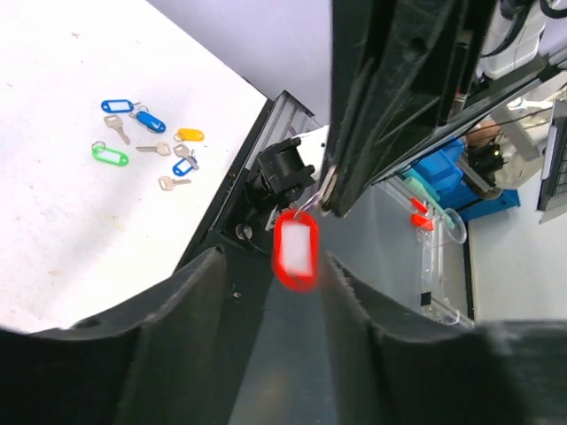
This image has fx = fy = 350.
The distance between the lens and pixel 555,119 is 52.1 centimetres.
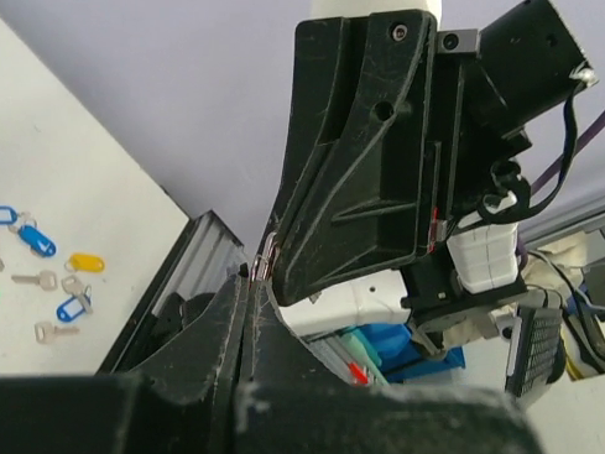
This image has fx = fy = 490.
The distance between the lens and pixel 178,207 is 82.6 centimetres.
